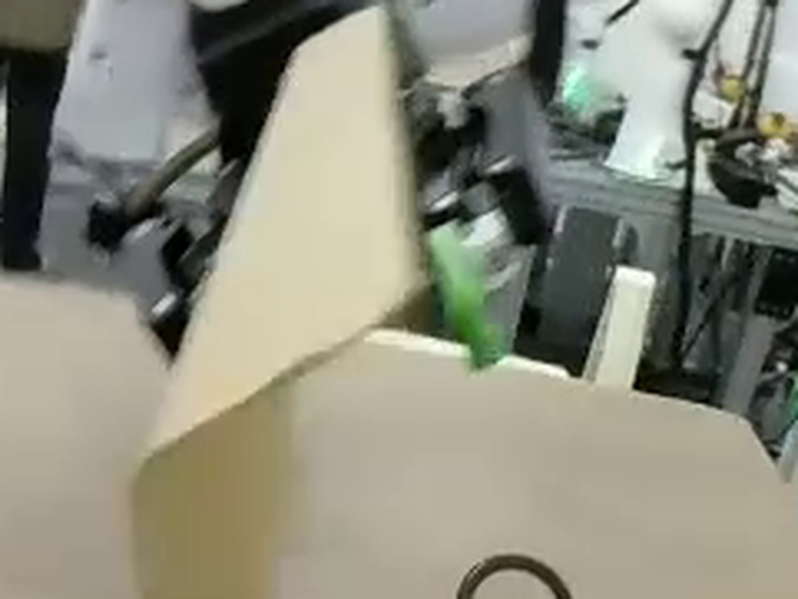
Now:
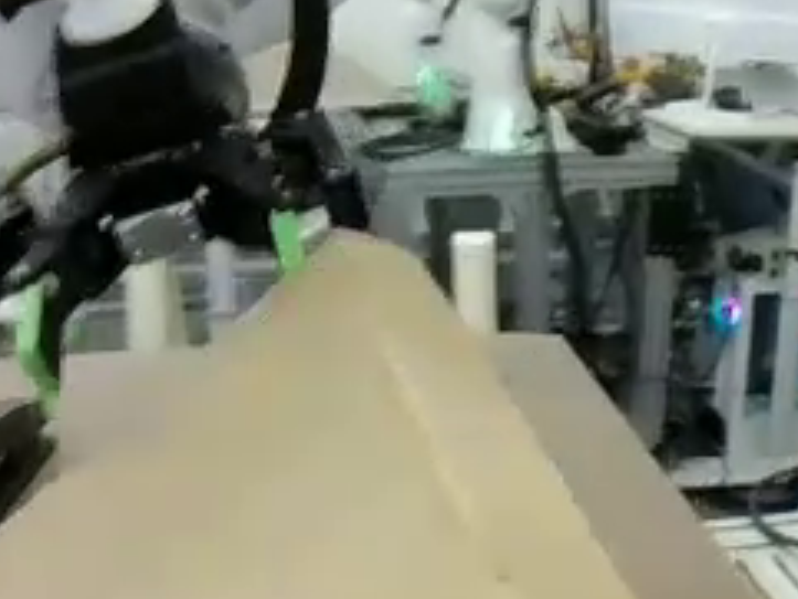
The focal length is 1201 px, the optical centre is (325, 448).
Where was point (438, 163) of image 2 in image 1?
[583, 175]
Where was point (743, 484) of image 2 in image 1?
hidden
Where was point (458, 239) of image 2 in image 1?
[624, 272]
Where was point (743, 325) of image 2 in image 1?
out of view
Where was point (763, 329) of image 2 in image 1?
out of view
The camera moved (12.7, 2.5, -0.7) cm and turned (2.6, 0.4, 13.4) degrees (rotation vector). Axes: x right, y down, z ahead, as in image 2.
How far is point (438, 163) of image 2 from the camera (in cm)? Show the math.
Match in image 1: (583, 175)
Lens distortion: too large to triangulate
Depth by eye ~ 219.7 cm
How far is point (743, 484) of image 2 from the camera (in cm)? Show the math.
Match in image 1: hidden, so can't triangulate
Depth by eye ~ 252.4 cm
